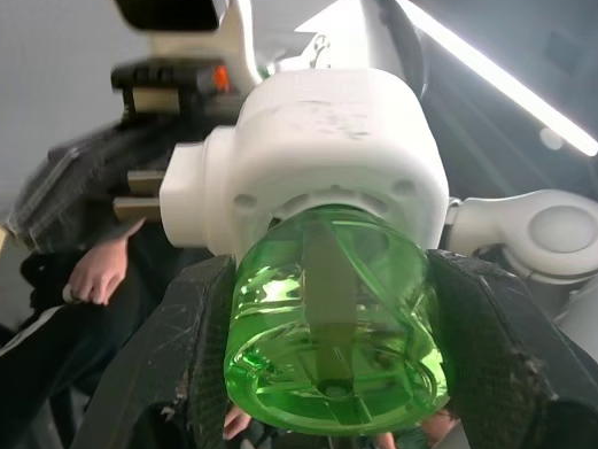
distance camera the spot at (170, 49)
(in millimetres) 162 millimetres
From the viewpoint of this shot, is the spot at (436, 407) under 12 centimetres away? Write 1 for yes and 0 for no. 1
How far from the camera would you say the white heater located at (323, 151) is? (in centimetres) 9.5 centimetres
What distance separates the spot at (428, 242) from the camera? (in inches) 4.2 inches
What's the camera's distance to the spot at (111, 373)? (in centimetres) 6.4 centimetres
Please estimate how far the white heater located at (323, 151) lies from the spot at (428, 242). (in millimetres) 34 millimetres
